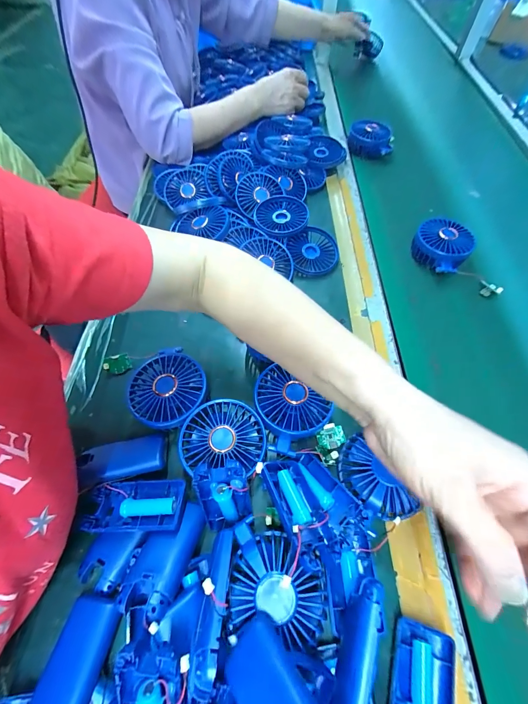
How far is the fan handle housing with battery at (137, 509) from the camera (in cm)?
29.3
